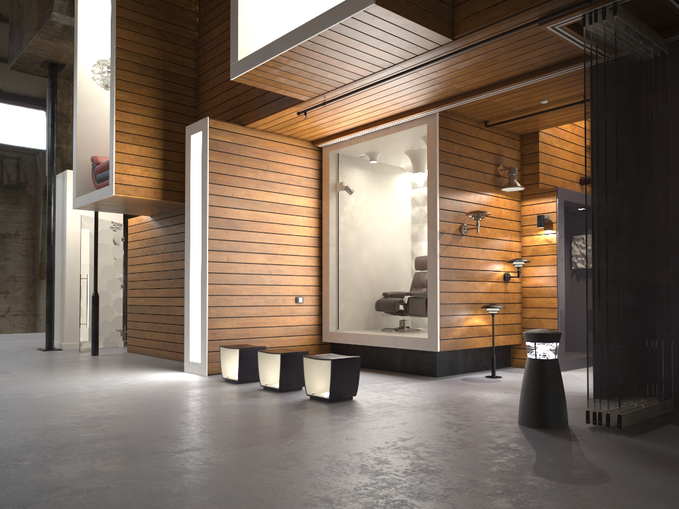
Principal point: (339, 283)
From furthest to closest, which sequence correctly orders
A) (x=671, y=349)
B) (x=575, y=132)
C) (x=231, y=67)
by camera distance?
(x=575, y=132), (x=231, y=67), (x=671, y=349)

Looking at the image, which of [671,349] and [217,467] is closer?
[217,467]

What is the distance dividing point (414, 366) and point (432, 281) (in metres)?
1.12

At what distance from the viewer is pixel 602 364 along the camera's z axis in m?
4.17

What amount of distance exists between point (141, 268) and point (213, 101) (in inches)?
125

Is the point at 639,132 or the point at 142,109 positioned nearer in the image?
the point at 639,132

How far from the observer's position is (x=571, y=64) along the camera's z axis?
5.26 metres

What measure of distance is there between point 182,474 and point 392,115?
5.06m

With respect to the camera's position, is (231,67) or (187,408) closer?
(187,408)

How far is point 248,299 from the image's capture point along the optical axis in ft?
24.0

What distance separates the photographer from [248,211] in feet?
24.1

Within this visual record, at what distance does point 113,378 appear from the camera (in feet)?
22.2

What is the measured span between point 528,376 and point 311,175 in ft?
15.4

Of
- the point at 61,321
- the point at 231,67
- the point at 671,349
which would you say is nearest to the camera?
the point at 671,349

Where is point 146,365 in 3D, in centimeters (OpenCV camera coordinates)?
(-263, 112, 802)

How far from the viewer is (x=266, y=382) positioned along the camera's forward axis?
598 centimetres

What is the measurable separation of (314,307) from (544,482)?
530 centimetres

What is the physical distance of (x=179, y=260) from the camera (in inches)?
337

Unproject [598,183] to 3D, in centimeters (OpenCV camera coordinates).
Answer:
(184, -72, 418)

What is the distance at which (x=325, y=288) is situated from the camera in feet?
26.4

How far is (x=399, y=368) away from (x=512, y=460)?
3.90 meters

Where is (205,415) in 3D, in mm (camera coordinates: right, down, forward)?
(-1047, 1035, 4602)

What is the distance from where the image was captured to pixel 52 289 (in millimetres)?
10371
